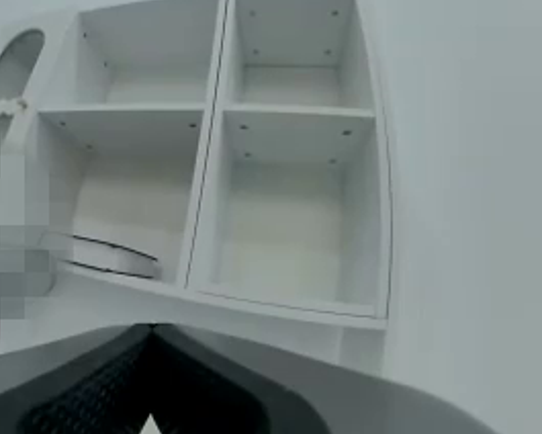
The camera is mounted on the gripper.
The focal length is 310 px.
- what's the real distance point x=360, y=293 to point x=430, y=252
[centimetres] Just the number.
= 26.2
- How far does the camera sit from point x=41, y=97? [centimetres] Just the number.
= 51.9
- What's the range from the camera to point x=140, y=121? [centimetres] Just the number.
= 56.2
- Report the depth value at point x=64, y=50. [centimetres] Just the number.
= 56.5
- Depth of point x=360, y=293 from the viewer? [centimetres] Just the number.
= 52.7
- What's the z-distance of point x=430, y=252 from the camera? [centimetres] Just the number.
= 69.0
